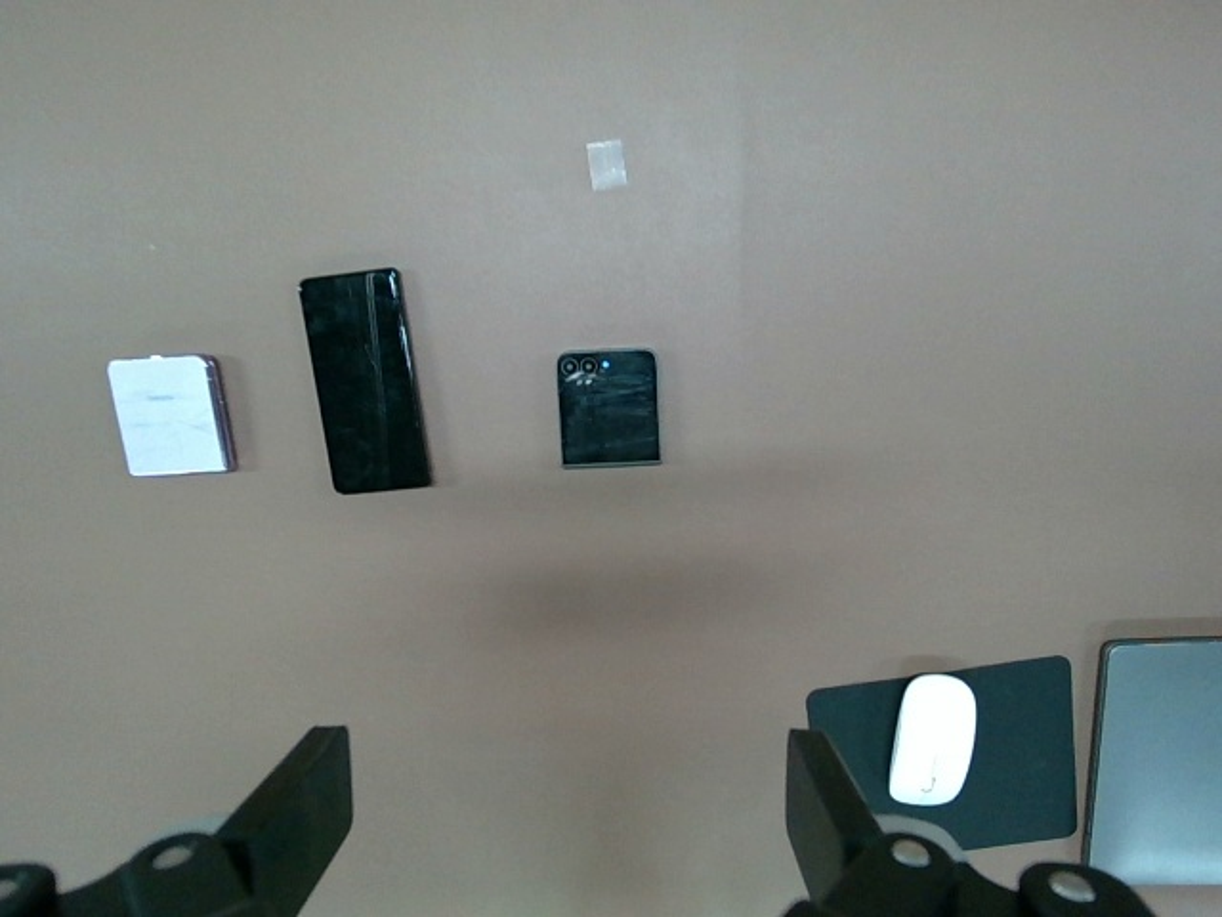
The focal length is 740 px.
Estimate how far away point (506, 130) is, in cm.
49.8
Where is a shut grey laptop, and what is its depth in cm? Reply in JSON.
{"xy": [1161, 755], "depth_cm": 57.4}
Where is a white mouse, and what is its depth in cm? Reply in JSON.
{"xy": [934, 740], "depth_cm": 56.2}
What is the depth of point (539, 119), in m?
0.496
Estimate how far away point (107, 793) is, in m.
0.610
